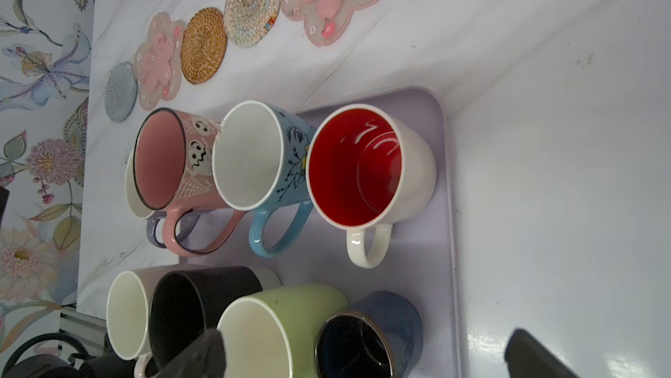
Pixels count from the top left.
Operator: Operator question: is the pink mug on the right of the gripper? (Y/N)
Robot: N
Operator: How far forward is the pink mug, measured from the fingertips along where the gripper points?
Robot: about 0.186 metres
